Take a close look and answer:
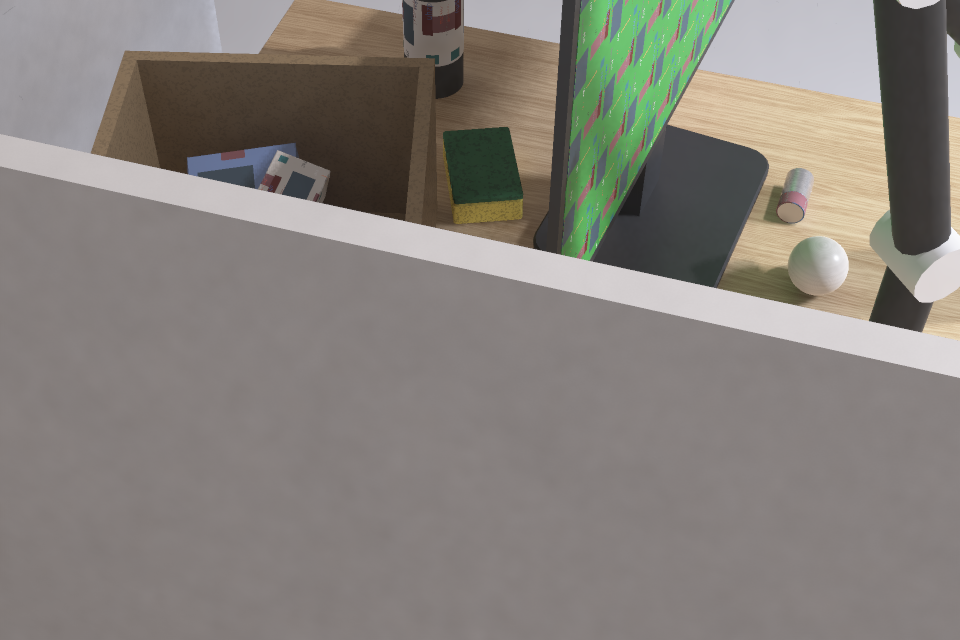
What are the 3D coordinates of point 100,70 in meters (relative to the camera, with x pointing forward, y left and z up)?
(1.325, 0.371, 0.244)

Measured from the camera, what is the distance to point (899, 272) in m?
1.002

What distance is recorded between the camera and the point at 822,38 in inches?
109.74

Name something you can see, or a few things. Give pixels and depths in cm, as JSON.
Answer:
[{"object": "sponge", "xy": [482, 175], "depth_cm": 124.1}, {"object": "ball", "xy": [818, 265], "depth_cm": 115.1}]

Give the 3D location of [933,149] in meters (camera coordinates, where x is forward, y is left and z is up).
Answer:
(0.891, -0.299, 0.112)

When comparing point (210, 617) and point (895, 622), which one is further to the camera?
point (210, 617)

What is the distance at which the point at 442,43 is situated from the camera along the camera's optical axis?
1317 millimetres

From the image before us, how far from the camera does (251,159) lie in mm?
1124

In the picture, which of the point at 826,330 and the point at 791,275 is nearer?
the point at 826,330

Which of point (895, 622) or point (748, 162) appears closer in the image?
point (895, 622)

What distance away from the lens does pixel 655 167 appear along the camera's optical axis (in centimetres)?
123.7

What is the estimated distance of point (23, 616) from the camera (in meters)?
0.965

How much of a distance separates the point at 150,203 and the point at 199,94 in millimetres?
579

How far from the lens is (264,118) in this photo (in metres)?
1.169

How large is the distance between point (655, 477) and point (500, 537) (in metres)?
0.112

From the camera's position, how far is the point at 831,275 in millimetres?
1152

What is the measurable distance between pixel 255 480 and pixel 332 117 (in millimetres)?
500

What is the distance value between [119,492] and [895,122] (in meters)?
0.539
